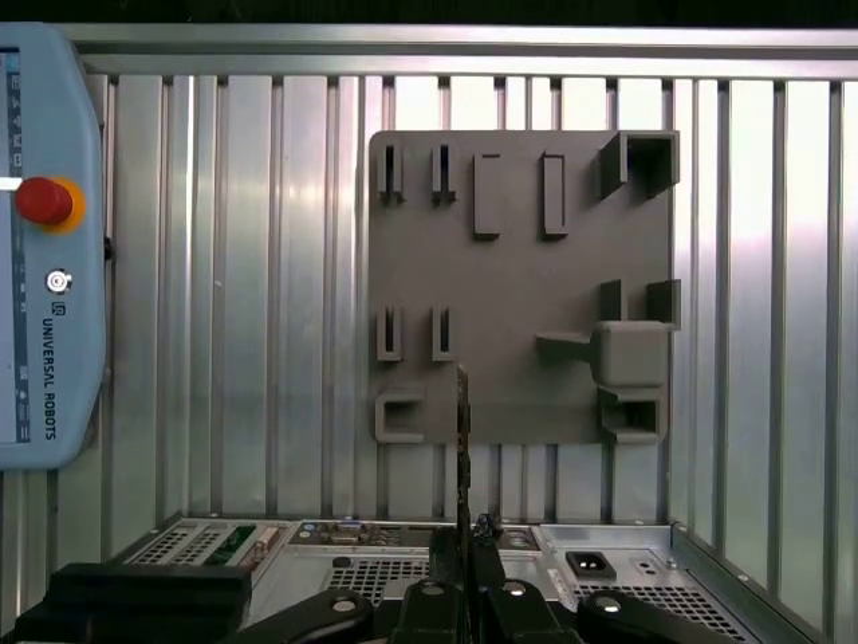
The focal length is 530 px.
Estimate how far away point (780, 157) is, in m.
0.37
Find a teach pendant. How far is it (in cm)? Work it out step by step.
Position in the image: (40, 255)
Edge pixels: (52, 28), (52, 468)
Span in pixels = 468 − 28 = 440 px
True span ≈ 28.9 cm
Distance from the camera = focal length × true span ÷ span in pixels = 530 × 28.9 ÷ 440 = 34.8 cm
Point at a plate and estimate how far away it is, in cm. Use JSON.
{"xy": [516, 282], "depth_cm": 36.7}
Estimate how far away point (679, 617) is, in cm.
10.3
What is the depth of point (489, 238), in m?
0.36
